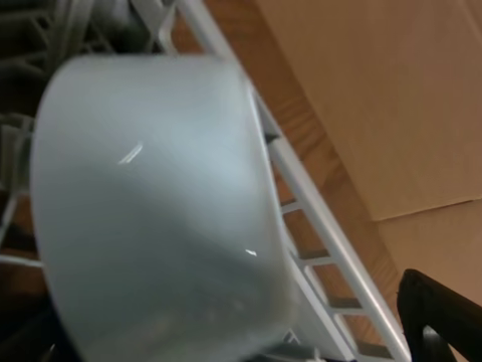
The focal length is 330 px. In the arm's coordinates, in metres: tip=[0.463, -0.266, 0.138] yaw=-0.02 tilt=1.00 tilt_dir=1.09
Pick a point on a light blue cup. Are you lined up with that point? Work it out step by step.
Light blue cup: pixel (151, 202)
Spot straight below the gripper: (119, 311)
Gap right in the image ≈ -0.035 m (as if seen from straight overhead; perspective puts the point's pixel right of the landing spot)
Gap up in the image ≈ 0.017 m
Image right, in the arm's axes = (cos(yaw), sin(yaw)) = (cos(-0.02), sin(-0.02)) = (1.000, -0.020)
Image up, in the arm's axes = (-sin(yaw), cos(yaw)) = (0.020, 1.000)
Move = gap right · image right + gap up · image up = -0.035 · (1.000, -0.020) + 0.017 · (0.020, 1.000) = (-0.035, 0.018) m
New position = tip + move = (0.463, -0.266) + (-0.035, 0.018) = (0.428, -0.248) m
Length of the move = √((-0.035)² + 0.018²) = 0.039 m
Lined up (within 0.02 m)? 0.039 ≥ 0.02, so no
